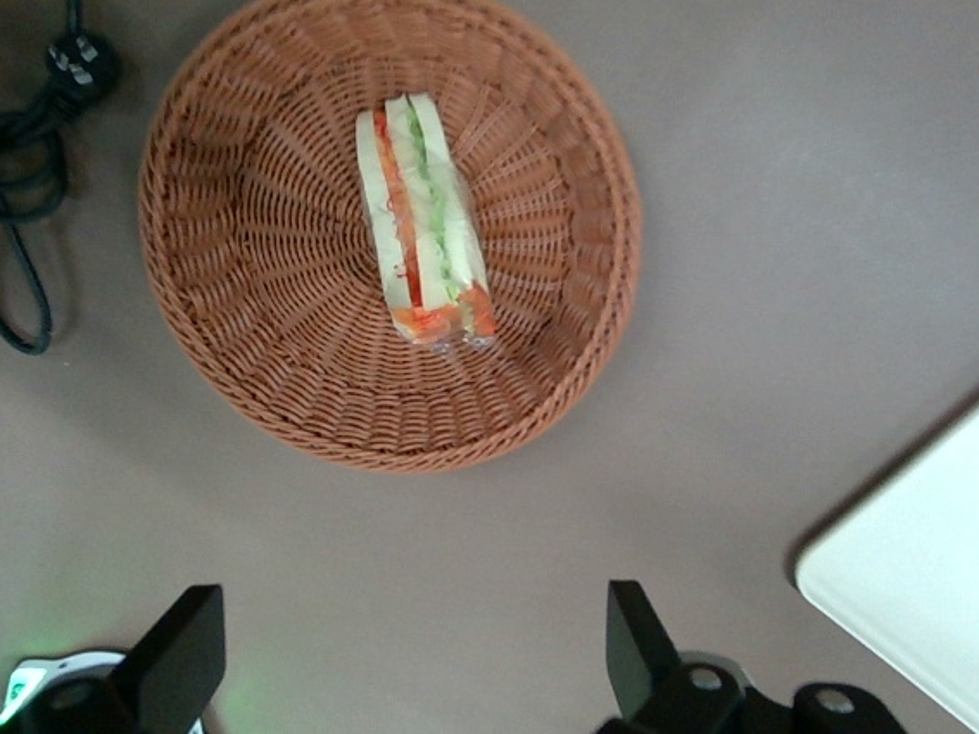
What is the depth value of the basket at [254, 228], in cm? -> 43.3
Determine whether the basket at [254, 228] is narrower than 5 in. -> No
